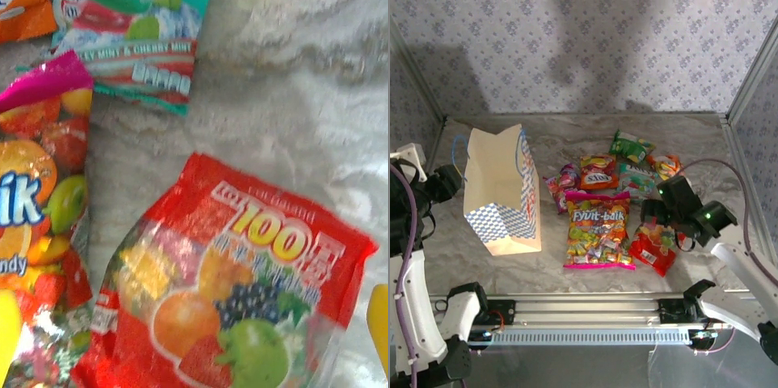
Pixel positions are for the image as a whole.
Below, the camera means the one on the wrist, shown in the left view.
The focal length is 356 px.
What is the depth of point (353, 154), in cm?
25.1
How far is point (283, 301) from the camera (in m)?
0.186
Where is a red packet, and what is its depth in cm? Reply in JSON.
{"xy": [226, 307], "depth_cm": 18.3}
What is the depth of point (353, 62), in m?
0.260
